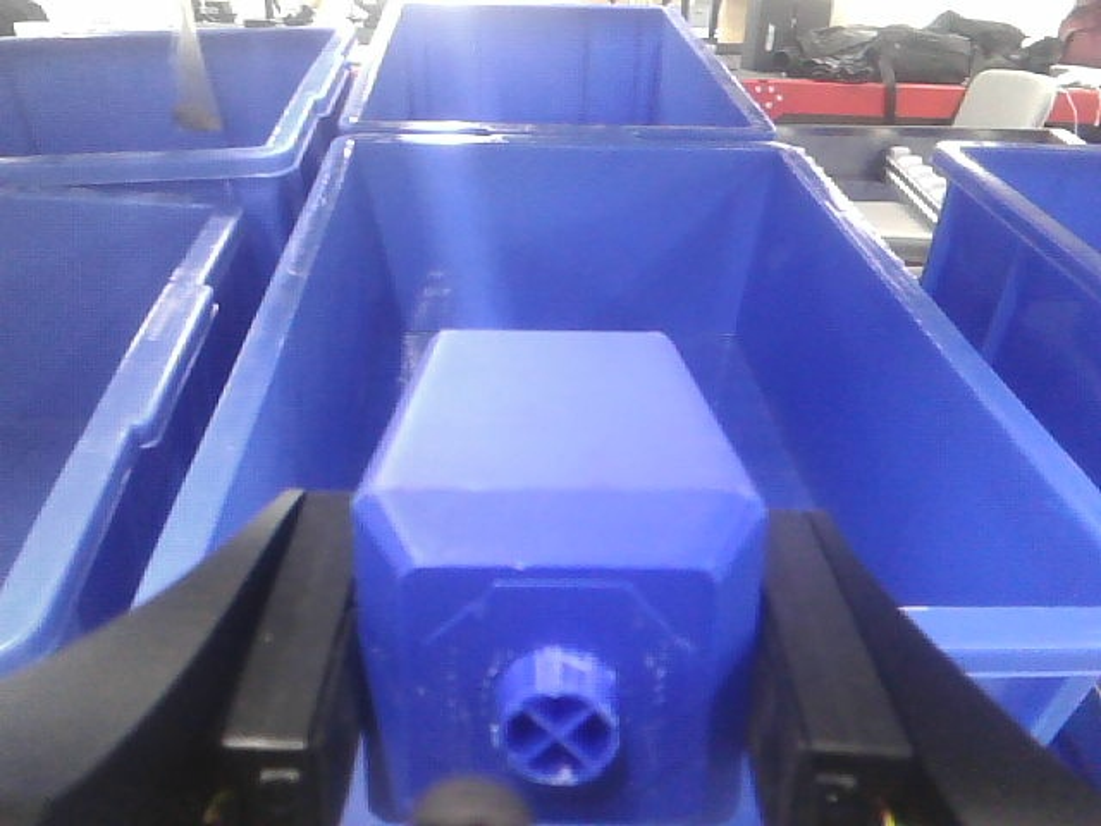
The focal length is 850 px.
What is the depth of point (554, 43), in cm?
103.8
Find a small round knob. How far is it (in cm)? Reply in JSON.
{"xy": [554, 709], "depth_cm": 8.3}
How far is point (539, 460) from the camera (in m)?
0.09
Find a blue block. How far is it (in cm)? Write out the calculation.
Pixel: (559, 518)
Edges: (357, 573), (761, 579)
Size in pixels = sqrt((761 - 357)^2 + (579 - 573)^2) = 404 px
Physical size ≈ 4.1 cm
Depth = focal length * physical size / size in pixels = 850 * 4.1 / 404 = 8.6 cm
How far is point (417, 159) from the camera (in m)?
0.64
